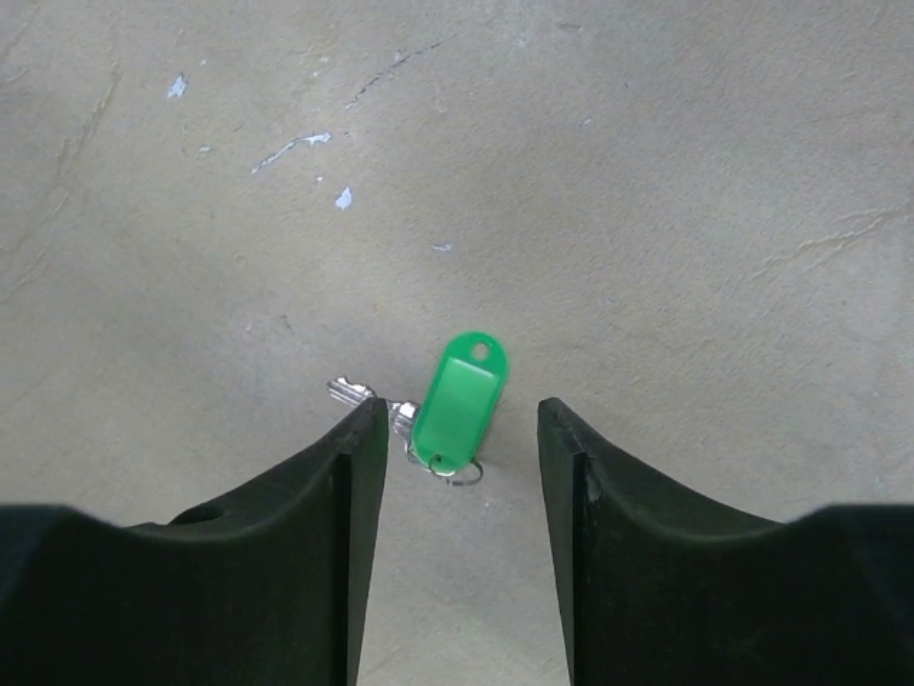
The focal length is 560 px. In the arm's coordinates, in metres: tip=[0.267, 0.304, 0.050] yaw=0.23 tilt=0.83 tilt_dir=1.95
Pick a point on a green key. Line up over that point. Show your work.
Green key: at (452, 422)
Going straight down, the gripper lands at: (481, 391)
Gap right in the picture ≈ -0.011 m
Gap up in the picture ≈ -0.011 m
Picture right, in the arm's axes = (cos(yaw), sin(yaw)) = (cos(0.23), sin(0.23)) = (0.974, 0.228)
Picture up, in the arm's axes = (-sin(yaw), cos(yaw)) = (-0.228, 0.974)
Move = gap right × picture right + gap up × picture up = -0.011 × (0.974, 0.228) + (-0.011) × (-0.228, 0.974) = (-0.008, -0.013) m
Target = tip + move = (0.267, 0.304) + (-0.008, -0.013) = (0.259, 0.291) m
Length of the move = √((-0.008)² + (-0.013)²) = 0.015 m
Lined up before the move (within 0.02 m)? 0.015 < 0.02, so yes
